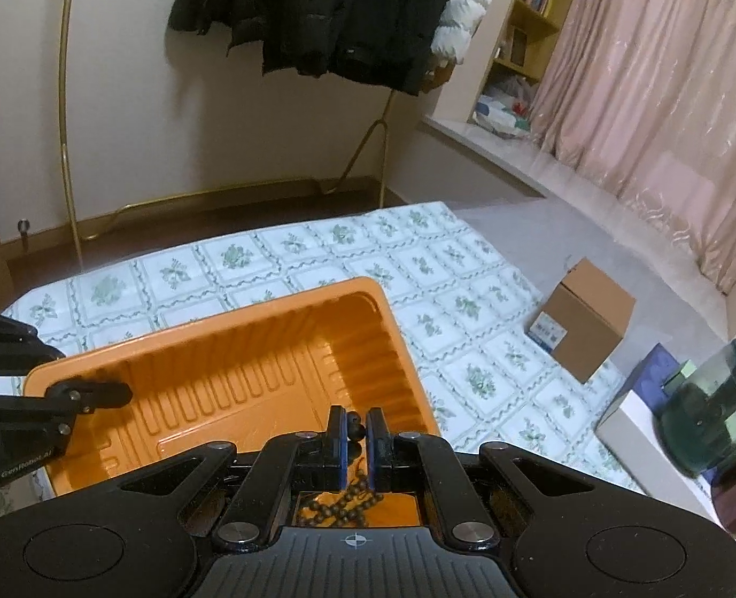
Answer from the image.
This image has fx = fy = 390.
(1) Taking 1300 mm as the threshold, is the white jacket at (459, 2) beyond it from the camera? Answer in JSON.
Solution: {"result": false}
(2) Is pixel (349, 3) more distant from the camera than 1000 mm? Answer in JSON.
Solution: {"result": false}
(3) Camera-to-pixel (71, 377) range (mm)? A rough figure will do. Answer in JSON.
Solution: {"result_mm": 179}
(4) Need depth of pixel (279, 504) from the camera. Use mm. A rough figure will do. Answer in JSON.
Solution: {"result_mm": 62}
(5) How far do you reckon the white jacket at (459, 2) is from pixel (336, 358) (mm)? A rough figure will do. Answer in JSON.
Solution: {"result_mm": 1017}
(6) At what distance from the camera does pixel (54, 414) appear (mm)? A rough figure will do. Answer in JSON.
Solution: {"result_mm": 151}
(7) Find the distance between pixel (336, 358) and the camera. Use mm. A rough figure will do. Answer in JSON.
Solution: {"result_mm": 340}
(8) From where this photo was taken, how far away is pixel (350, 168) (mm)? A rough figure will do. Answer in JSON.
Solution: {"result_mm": 1756}
